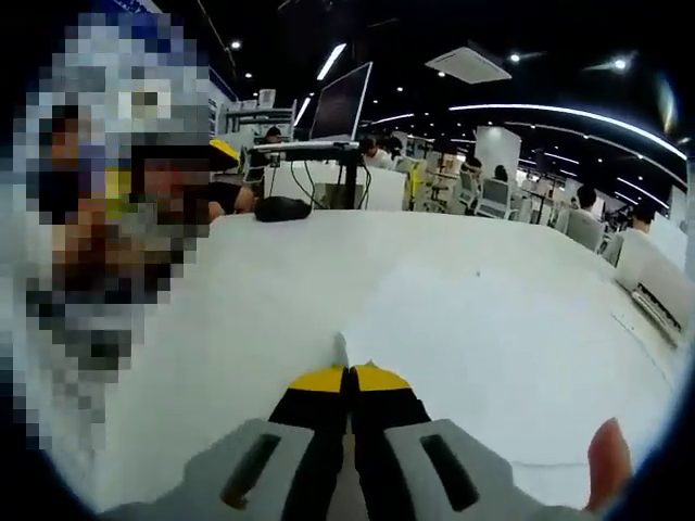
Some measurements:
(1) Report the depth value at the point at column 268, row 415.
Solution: 92 millimeters
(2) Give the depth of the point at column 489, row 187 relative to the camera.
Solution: 2387 millimeters
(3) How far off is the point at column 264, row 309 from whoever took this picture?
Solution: 168 millimeters
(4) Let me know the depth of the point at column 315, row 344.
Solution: 142 millimeters
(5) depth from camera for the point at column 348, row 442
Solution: 79 millimeters
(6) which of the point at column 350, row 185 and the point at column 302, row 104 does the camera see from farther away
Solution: the point at column 302, row 104
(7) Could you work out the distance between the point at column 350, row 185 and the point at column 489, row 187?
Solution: 2561 millimeters
